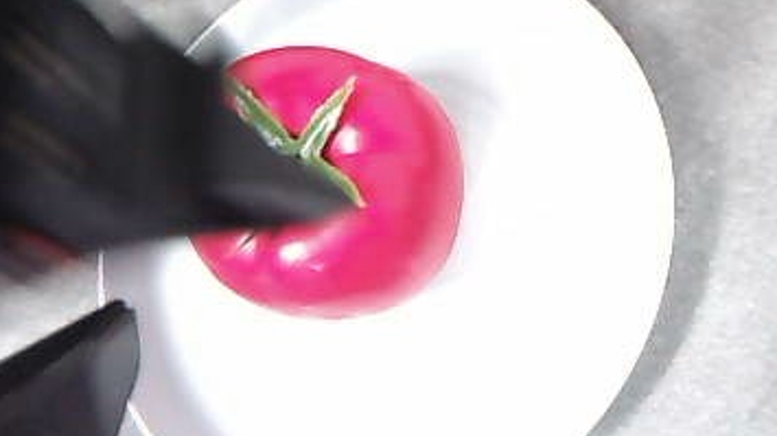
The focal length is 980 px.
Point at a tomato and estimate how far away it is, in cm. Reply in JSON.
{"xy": [357, 119], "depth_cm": 26.1}
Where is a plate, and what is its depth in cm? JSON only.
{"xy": [373, 430], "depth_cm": 29.2}
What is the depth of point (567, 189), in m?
0.300
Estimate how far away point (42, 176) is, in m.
0.146
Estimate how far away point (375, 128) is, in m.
0.261
